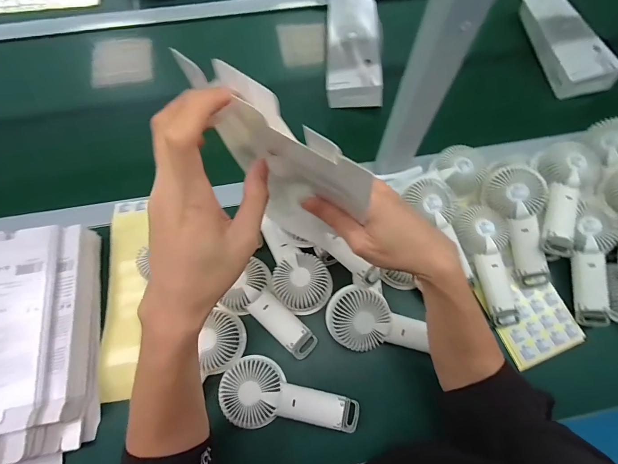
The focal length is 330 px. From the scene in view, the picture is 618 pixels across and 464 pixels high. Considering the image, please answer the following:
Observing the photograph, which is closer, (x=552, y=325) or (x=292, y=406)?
(x=292, y=406)

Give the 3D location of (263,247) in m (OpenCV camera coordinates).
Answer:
(-0.069, 0.026, 0.505)

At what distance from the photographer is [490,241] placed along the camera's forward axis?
0.48m

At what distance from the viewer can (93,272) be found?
0.49 meters

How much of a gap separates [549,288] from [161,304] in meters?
0.53

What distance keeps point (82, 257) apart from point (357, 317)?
0.40 m

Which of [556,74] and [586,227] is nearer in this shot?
[586,227]

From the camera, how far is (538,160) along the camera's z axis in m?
0.52

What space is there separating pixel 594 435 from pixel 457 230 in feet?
4.35

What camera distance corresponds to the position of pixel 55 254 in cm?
45.3

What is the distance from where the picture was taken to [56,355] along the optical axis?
1.350ft

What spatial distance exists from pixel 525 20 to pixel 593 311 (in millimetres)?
571

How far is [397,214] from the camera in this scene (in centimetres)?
27.2

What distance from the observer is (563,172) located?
48.1 cm

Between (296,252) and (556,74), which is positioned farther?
(556,74)

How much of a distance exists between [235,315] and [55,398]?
22.9 centimetres

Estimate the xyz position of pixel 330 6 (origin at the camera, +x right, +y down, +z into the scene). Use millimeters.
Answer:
(41, -433, 655)

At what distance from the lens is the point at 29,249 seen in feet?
1.47

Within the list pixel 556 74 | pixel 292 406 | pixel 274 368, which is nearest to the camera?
pixel 292 406

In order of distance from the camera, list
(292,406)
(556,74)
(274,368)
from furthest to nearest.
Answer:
(556,74), (274,368), (292,406)

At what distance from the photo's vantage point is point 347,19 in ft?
2.14

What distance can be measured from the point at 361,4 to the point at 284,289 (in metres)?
0.57

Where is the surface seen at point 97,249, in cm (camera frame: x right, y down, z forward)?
(-31.8, 2.7, 50.2)
